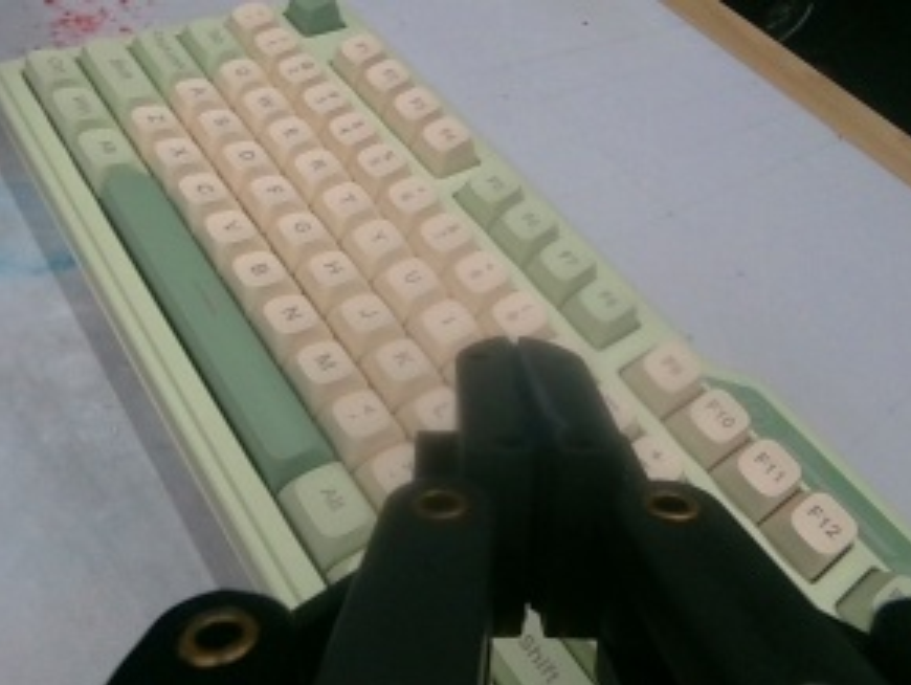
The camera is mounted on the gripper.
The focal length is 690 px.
Input: What is the Euclidean distance between the green space bar seen at [262, 406] and the keyboard seen at [312, 237]? Give it in inches.
Output: It's about 2.4 in.
Input: Hey, how wide's the green space bar? Give it in inches.
Output: Probably around 0.6 in.
Input: Which one's nearer, the green space bar or the keyboard?
Output: The green space bar is in front.
